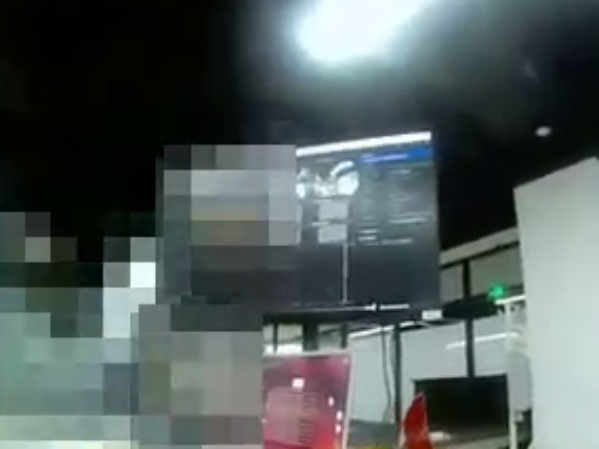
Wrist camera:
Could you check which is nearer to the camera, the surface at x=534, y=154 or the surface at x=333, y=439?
the surface at x=333, y=439
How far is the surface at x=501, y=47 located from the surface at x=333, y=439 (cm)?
212 cm
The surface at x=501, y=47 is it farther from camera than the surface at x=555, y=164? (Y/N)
N
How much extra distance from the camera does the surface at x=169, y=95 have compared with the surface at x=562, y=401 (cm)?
49 cm
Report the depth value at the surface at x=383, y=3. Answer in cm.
177 cm
